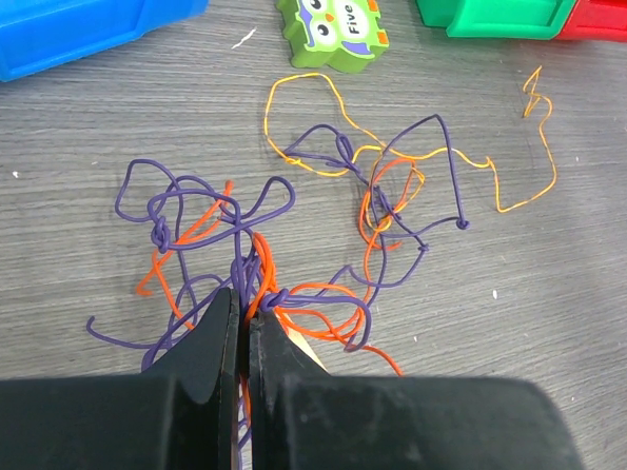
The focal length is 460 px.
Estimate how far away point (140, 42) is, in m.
0.25
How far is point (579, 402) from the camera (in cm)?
32.5
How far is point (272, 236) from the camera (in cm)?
25.9
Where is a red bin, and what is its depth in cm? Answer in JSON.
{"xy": [604, 20], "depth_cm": 38.8}
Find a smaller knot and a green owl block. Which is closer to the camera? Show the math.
Smaller knot: pixel (160, 236), depth ~ 22.1 cm
Green owl block: pixel (334, 34), depth ~ 28.7 cm
Compare the depths: 22.1 < 28.7
Closer to the camera: smaller knot
